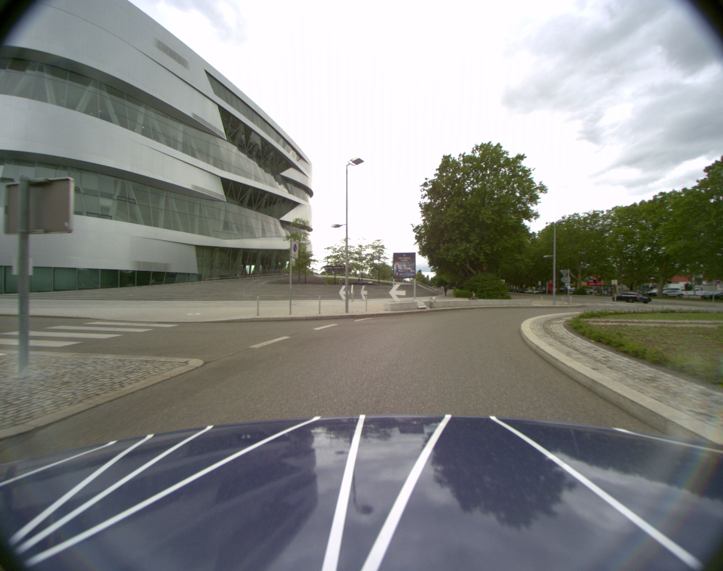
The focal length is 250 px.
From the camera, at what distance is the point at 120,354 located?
642 cm

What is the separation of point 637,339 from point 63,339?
1746 centimetres

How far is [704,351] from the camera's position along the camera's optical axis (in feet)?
19.6

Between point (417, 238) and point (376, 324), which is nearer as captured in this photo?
point (376, 324)

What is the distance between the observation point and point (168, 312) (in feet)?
47.7

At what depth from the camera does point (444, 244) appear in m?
39.7

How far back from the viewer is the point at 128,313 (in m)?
13.9

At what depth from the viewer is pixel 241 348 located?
697 centimetres

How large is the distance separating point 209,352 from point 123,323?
24.9 feet

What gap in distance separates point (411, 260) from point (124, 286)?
4547 centimetres

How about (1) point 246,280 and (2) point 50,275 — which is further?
(1) point 246,280

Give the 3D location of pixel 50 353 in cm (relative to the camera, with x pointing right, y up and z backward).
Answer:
(-788, -165, -641)

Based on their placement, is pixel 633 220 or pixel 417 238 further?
pixel 633 220

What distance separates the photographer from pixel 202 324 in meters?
10.9

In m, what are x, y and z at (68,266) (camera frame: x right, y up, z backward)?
(-42.18, 3.04, -36.32)

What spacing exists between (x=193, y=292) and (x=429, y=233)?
33765mm

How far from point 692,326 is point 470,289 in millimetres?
27871

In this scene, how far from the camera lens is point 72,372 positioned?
502cm

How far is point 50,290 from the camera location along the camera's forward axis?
35.4 metres

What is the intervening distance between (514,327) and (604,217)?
7226 centimetres

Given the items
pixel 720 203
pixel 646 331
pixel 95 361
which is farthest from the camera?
pixel 720 203

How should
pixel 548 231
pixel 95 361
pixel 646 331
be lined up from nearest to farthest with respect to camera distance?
1. pixel 95 361
2. pixel 646 331
3. pixel 548 231

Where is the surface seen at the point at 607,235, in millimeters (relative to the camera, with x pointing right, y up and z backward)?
(56038, 12132, -58170)
